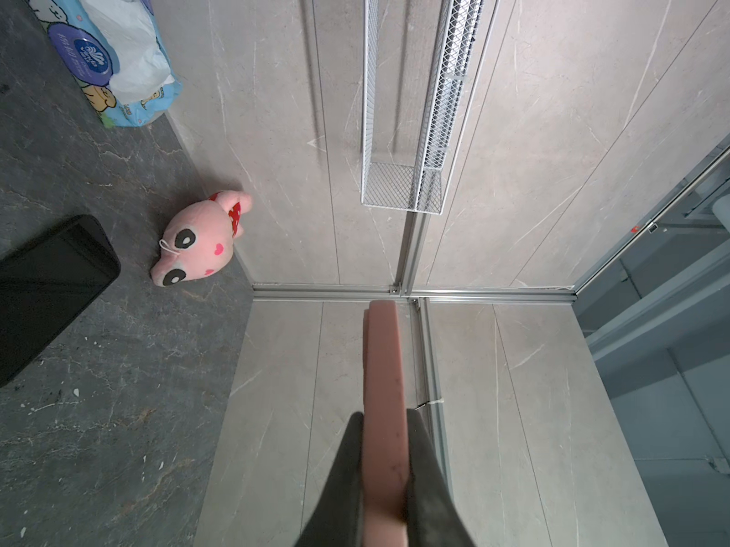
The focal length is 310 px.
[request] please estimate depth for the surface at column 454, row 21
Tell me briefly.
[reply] Roughly 35.3 cm from the viewpoint.
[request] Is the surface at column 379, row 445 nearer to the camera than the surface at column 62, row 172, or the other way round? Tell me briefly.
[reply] Should be the surface at column 379, row 445.
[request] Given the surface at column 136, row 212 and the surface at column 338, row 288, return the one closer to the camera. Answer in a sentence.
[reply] That would be the surface at column 136, row 212.
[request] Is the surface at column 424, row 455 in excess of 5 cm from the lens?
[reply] Yes
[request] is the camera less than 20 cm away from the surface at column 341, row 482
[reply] Yes
